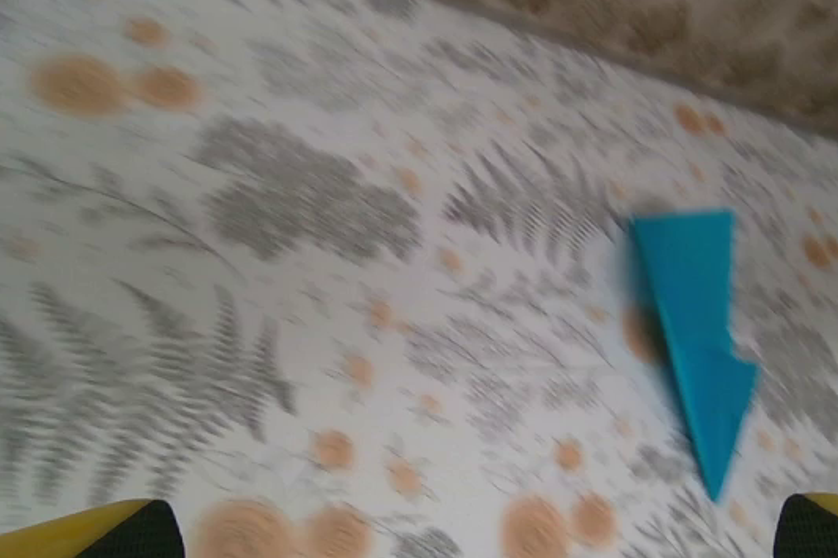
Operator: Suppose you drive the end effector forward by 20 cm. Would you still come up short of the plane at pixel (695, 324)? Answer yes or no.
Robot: yes
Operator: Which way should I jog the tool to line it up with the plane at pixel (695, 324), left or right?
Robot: right
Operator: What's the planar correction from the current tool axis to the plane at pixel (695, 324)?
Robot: right by 15.5 cm, then down by 12.5 cm
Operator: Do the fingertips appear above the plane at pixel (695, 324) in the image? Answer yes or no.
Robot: no
